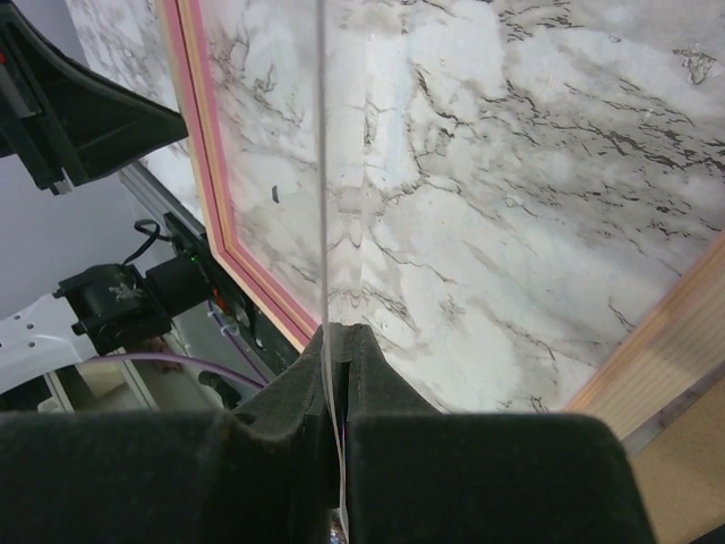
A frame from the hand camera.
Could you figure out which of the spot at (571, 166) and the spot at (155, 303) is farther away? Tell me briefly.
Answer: The spot at (155, 303) is the more distant one.
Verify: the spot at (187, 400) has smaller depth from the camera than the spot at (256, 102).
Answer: no
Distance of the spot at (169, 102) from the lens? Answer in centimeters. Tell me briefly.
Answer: Looks like 38.9 cm.
